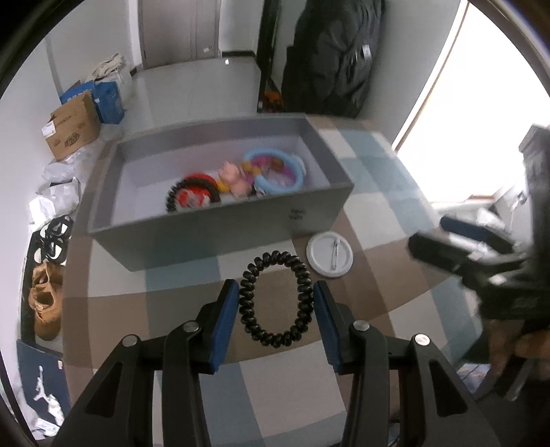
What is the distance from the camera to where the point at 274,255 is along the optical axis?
0.13m

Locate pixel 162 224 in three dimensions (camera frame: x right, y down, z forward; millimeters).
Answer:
(-65, -6, 111)

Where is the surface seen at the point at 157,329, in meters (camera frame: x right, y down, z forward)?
(-0.087, 0.070, 0.129)

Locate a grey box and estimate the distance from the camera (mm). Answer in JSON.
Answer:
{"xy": [241, 227], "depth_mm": 140}

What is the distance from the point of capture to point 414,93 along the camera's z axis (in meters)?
0.28

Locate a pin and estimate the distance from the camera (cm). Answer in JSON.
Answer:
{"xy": [329, 253], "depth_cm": 17.7}

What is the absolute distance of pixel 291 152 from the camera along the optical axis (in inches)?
8.32

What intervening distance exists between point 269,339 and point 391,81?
1.714 ft

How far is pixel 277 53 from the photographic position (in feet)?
2.97

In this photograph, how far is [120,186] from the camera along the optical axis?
0.477ft

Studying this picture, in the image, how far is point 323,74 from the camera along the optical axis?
366mm

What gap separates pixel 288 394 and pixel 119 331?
5.35 inches

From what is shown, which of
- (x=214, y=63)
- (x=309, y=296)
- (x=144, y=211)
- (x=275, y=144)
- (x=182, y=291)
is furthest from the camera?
(x=214, y=63)

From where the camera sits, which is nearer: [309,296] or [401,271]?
[309,296]

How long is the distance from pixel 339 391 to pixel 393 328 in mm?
71

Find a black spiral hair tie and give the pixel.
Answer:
(276,298)

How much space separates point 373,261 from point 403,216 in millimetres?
81

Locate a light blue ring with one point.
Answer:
(275, 170)

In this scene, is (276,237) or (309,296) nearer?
(309,296)

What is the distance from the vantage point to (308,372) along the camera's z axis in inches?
5.04

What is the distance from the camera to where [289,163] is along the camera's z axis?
0.650 feet
